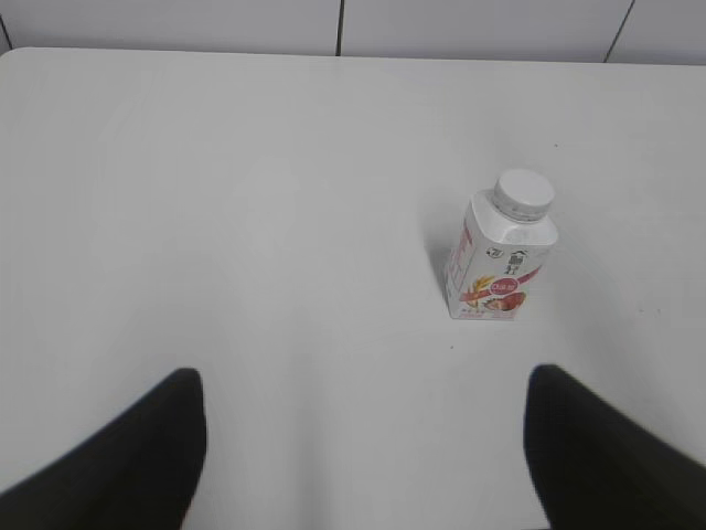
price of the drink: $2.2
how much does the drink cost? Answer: $2.2
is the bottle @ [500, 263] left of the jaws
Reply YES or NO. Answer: NO
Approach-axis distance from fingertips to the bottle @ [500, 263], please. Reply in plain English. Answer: About 23.4 cm, forward only.
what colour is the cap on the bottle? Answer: white
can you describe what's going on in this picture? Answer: a small white drink bottle with red and orange artwork stands on a mostly empty white table. two dark gripper fingers reach in from the bottom corners, and they aren't holding anything.
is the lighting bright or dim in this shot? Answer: fairly bright and even
